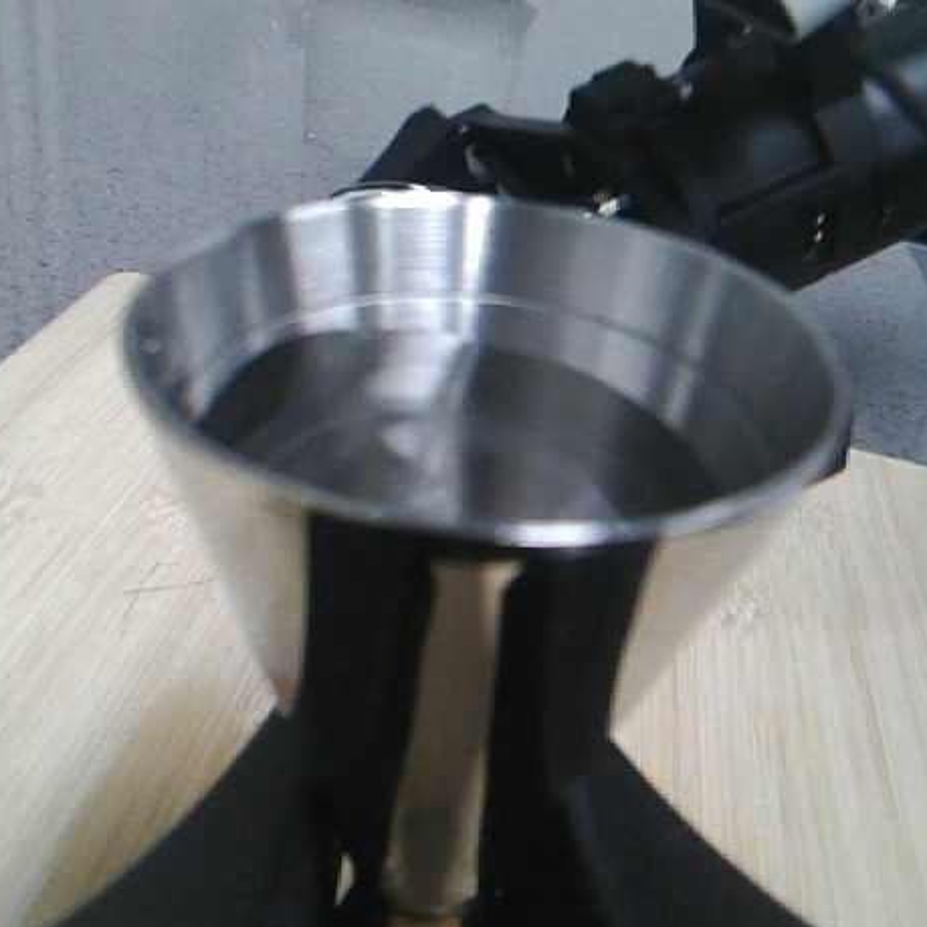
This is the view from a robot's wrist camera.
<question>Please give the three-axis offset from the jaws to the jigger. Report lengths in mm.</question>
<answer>right: 4, up: 43 and back: 19</answer>
